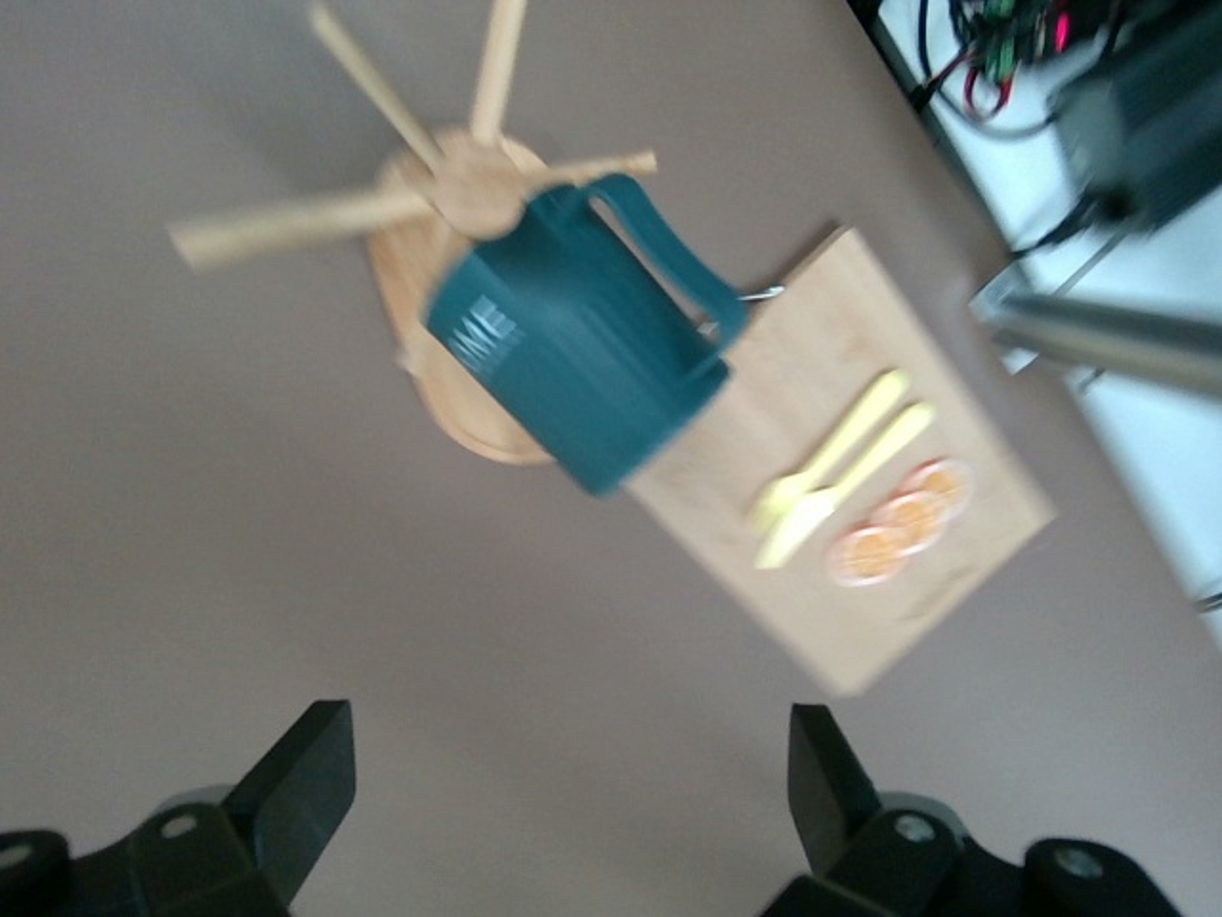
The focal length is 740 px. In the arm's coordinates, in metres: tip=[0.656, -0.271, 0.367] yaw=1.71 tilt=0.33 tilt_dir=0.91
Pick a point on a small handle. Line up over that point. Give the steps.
Small handle: pixel (617, 191)
Going straight down, the gripper lands at: (475, 395)
Offset right in the picture ≈ 0.042 m
Offset up in the picture ≈ 0.119 m
Picture right, in the arm's axes = (cos(yaw), sin(yaw)) = (cos(1.71), sin(1.71)) = (-0.139, 0.990)
Picture up, in the arm's axes = (-sin(yaw), cos(yaw)) = (-0.990, -0.139)
Move = offset right × picture right + offset up × picture up = 0.042 × (-0.139, 0.990) + 0.119 × (-0.990, -0.139) = (-0.124, 0.025) m
Goal = tip + move = (0.656, -0.271) + (-0.124, 0.025) = (0.532, -0.246) m
Distance to move = √((-0.124)² + 0.025²) = 0.126 m
Already lined up (within 0.02 m)? 0.126 ≥ 0.02, so no
